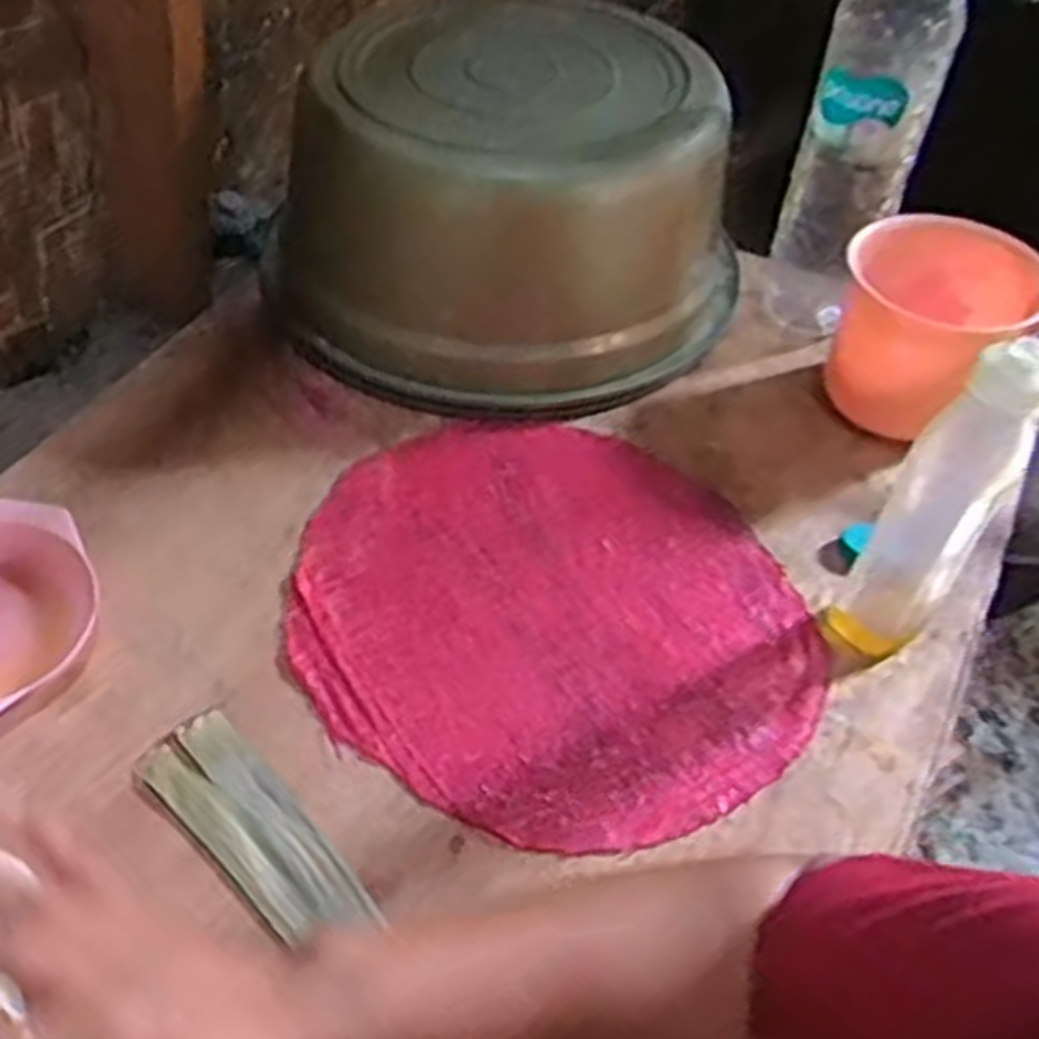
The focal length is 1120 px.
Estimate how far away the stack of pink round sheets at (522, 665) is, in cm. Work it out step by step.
Edge pixels: (282, 638), (821, 641)
True size: about 35.7 cm
Size in pixels = sqrt((821 - 282)^2 + (641 - 638)^2) = 539 px
Depth = focal length * true size / size in pixels = 1120 * 35.7 / 539 = 74.2 cm
